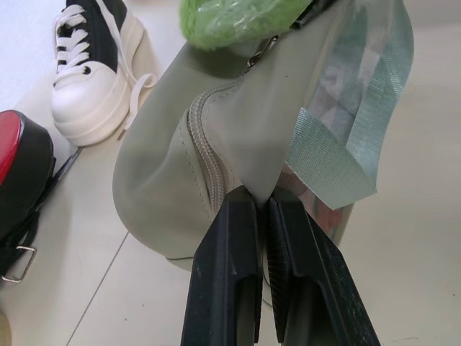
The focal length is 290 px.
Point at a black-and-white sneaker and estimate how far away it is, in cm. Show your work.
Location: (90, 73)
Opposite edges: (55, 73), (155, 73)
Size in the image = 155 − 55 = 100 px
Actual size ≈ 12.5 cm
Distance = focal length × actual size ÷ size in the image = 290 × 12.5 ÷ 100 = 36.2 cm
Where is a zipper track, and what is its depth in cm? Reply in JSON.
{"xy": [205, 155], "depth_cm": 10.2}
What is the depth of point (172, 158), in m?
0.108
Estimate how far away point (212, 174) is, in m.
0.106
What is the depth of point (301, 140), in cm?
10.5
